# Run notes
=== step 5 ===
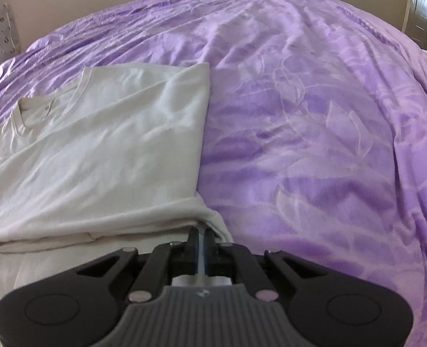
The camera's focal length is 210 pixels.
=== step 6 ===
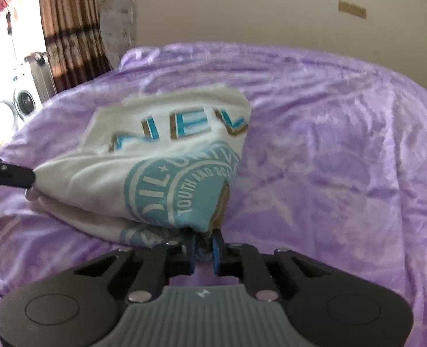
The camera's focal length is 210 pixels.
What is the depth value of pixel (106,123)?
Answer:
about 32.0 centimeters
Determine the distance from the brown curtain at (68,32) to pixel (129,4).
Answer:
about 63.9 centimeters
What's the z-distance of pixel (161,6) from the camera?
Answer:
about 141.5 centimeters
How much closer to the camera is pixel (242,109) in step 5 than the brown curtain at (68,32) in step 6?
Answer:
83.3 centimeters
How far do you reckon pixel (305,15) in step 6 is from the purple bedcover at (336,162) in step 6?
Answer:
about 168.2 centimeters
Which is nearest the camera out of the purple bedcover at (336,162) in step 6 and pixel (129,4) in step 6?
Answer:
the purple bedcover at (336,162) in step 6
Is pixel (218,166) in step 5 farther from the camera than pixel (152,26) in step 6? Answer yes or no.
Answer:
no
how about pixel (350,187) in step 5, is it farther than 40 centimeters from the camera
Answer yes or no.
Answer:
no
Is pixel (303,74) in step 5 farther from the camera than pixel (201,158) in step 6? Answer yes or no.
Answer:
yes
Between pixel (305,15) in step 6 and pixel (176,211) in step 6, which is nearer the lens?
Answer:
pixel (176,211) in step 6
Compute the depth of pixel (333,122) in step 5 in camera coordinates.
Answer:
about 20.0 centimeters
